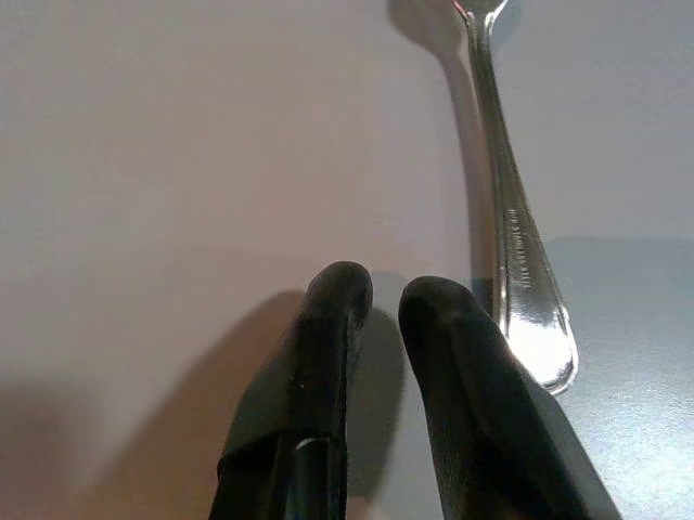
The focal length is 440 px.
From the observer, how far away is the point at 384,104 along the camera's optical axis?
0.139 meters

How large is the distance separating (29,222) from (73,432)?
0.205 ft

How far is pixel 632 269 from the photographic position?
0.116 meters

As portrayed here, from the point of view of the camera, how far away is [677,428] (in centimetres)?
10.1

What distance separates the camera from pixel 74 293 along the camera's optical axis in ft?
0.384

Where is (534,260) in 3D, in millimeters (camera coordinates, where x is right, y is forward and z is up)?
(47, 112, 0)

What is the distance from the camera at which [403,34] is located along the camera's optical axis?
14.9cm

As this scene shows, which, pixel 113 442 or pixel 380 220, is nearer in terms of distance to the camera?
pixel 113 442

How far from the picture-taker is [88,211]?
12.7 centimetres

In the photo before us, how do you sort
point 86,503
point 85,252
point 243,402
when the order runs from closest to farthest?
point 243,402 < point 86,503 < point 85,252

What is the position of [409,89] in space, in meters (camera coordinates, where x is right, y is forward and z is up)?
(0.019, 0.140, 0.054)

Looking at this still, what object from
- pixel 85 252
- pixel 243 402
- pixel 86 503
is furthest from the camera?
pixel 85 252

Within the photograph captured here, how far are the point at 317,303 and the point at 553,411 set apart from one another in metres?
0.042

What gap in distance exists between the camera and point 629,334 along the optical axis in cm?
10.8

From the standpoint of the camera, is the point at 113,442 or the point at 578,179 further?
the point at 578,179

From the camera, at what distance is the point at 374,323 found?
0.112m

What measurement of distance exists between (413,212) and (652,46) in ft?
0.348

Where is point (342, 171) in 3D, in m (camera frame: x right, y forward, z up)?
(-0.003, 0.130, 0.026)

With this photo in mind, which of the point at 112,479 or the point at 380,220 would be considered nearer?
the point at 112,479

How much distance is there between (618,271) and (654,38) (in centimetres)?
9.2

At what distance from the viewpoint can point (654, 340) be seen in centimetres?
10.8

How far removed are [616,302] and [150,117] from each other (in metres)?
0.147

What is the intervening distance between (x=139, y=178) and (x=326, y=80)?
2.61 inches
